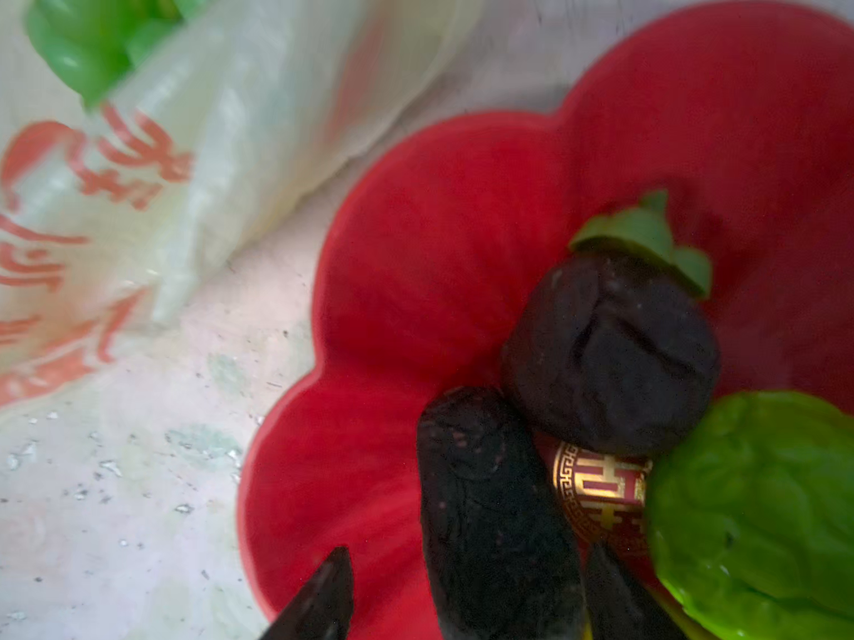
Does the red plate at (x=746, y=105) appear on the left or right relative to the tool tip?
Right
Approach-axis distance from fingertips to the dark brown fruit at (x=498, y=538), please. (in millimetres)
9 mm
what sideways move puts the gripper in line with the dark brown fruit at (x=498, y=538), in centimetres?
Right by 1.1 cm
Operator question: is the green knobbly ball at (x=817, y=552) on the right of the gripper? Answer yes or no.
Yes
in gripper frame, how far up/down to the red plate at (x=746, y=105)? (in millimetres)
Up by 97 mm
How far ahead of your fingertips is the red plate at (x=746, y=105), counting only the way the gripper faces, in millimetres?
54 mm
